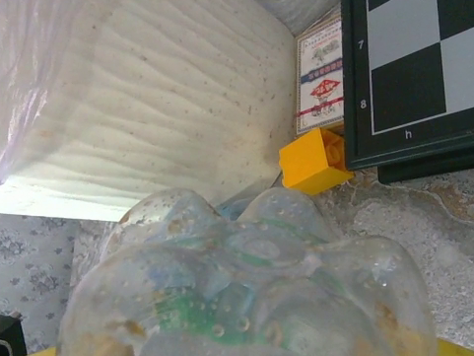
Based on the image, should the gripper go right or left to line up with the yellow cube located at (x=312, y=160)?
right
Which way should the gripper move sideways to line up with the chessboard located at (x=448, y=47), left or right?
right
From what you can see on screen, is the chessboard located at (x=448, y=47) up or down from the yellow cube located at (x=312, y=160)?
up
Hey, if I nudge the gripper 28 cm forward, are the fingertips going to end up short of the yellow cube located at (x=312, y=160)? Yes or no?
no
